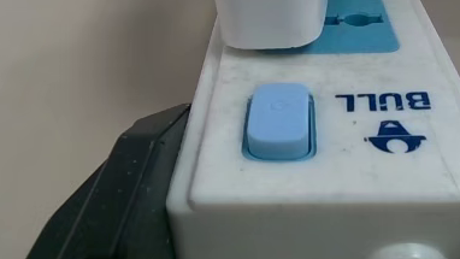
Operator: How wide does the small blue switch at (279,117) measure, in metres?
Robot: 0.012 metres
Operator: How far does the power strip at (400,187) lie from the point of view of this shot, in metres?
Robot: 0.077 metres
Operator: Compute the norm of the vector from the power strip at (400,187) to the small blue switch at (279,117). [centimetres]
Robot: 2.4 centimetres
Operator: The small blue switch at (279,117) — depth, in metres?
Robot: 0.086 metres
